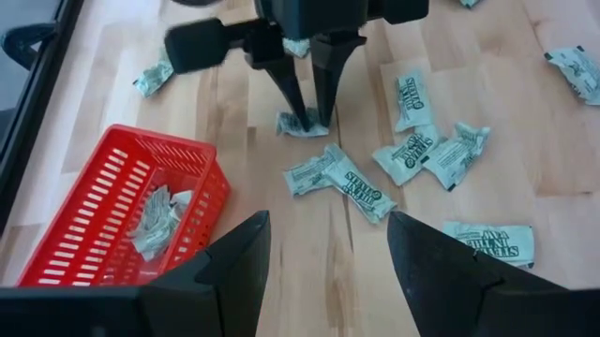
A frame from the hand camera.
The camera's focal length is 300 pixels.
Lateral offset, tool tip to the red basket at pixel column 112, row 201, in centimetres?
left: 17.7 cm
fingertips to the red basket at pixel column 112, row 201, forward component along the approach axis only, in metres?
0.142 m
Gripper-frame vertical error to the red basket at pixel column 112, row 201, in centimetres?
down: 6.0 cm
